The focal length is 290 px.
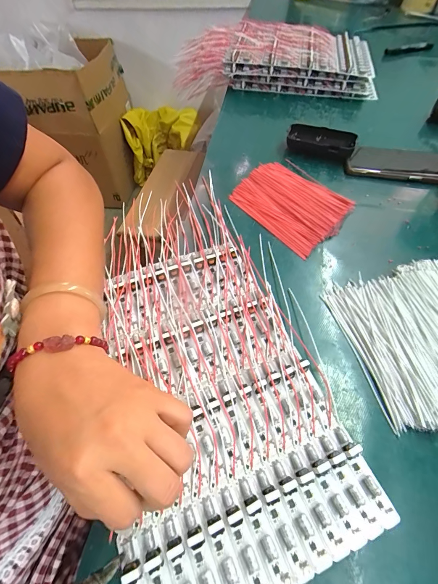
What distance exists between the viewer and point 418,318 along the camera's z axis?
0.287 meters

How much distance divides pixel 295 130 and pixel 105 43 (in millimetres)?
1150

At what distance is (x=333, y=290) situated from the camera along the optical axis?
1.062ft

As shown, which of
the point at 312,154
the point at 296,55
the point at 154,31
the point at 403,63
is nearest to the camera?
the point at 312,154

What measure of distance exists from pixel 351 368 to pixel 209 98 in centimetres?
128.0

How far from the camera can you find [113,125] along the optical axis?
1216 millimetres

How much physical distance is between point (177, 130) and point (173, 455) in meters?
1.370

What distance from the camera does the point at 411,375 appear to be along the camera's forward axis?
0.857 feet

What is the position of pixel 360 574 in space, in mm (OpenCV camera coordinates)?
(97, 195, 199)

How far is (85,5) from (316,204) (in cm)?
139.7

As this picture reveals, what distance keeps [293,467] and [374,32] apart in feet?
3.463

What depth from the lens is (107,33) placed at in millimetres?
1167

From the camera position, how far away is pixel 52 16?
1111 millimetres

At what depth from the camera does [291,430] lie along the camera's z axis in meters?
0.248

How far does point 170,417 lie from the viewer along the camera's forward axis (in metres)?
0.193

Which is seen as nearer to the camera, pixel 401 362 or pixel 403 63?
pixel 401 362

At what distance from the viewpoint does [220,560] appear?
0.658 feet

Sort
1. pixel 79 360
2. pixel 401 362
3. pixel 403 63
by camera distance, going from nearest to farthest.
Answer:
pixel 79 360 → pixel 401 362 → pixel 403 63

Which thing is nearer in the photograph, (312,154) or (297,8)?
(312,154)

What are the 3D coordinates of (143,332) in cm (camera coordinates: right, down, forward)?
(-7.7, 4.1, 29.3)

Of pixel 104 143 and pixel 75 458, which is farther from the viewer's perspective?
pixel 104 143

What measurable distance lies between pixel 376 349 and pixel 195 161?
66.7 centimetres

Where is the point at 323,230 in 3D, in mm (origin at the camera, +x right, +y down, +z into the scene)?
(134, -78, 369)
